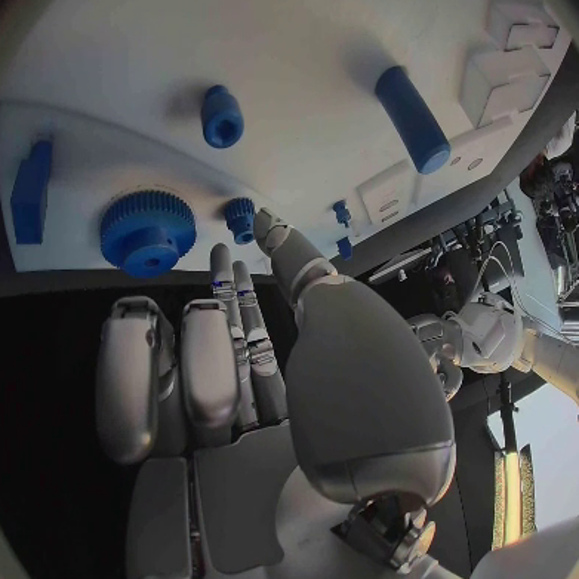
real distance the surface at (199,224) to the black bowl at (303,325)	not in the image
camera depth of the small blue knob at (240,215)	12.8cm
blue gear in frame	yes
